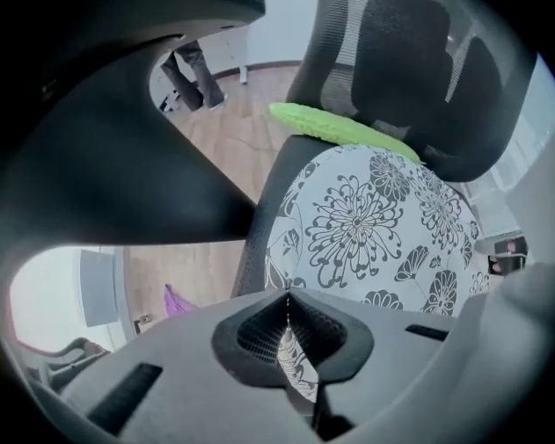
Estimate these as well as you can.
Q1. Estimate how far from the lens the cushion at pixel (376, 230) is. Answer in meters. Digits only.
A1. 0.131

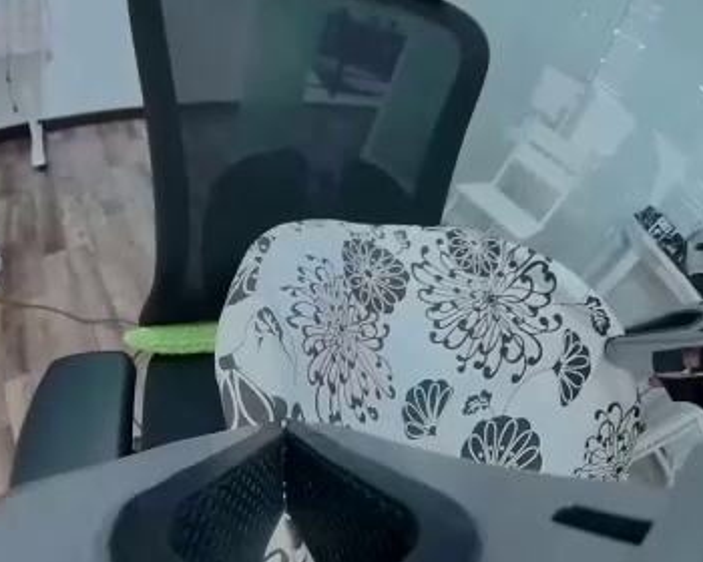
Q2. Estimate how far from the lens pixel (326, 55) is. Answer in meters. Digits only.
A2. 0.319

